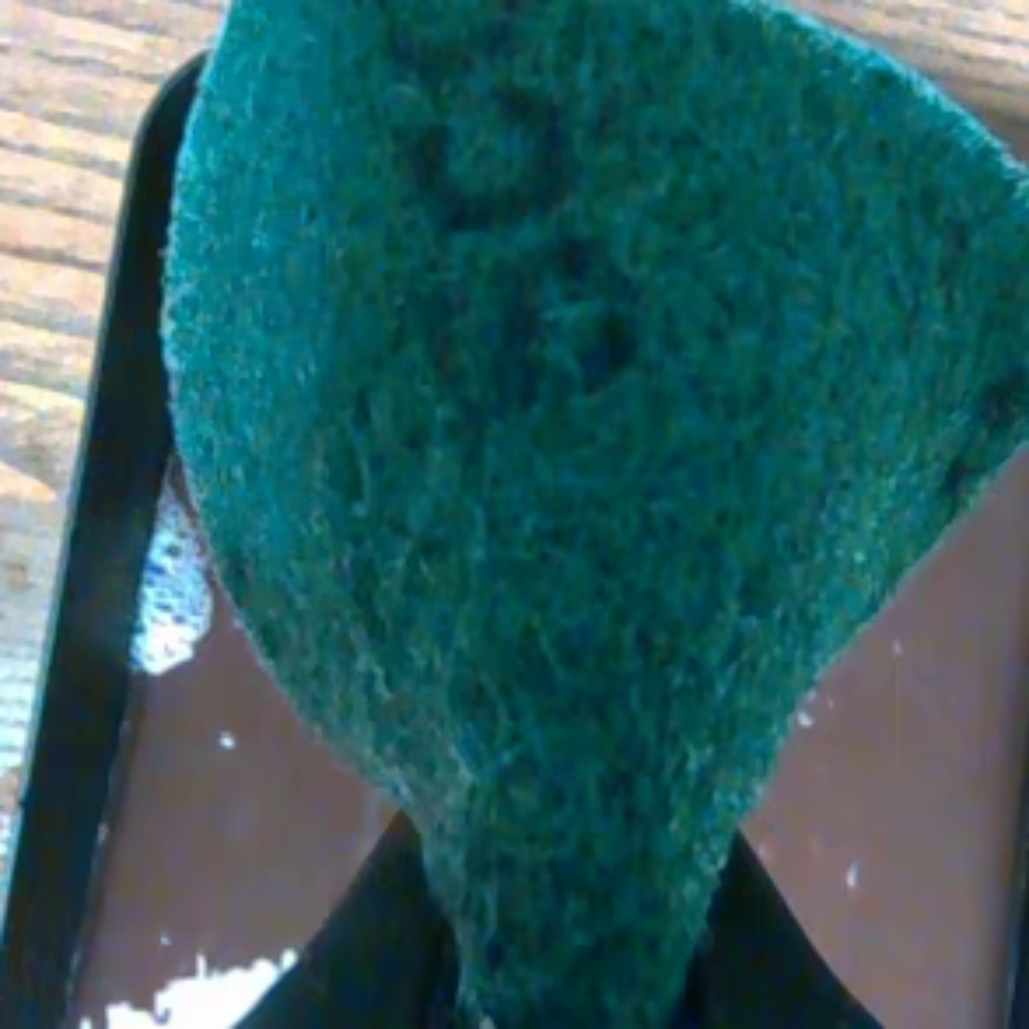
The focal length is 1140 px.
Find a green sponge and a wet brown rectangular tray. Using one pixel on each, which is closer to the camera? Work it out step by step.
Green sponge: at (642, 306), depth ≈ 6.6 cm
Wet brown rectangular tray: at (978, 729), depth ≈ 22.1 cm
Compare the depths: 6.6 < 22.1
Closer: green sponge
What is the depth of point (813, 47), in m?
0.067
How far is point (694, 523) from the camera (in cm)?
6.7
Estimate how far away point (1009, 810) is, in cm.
22.0
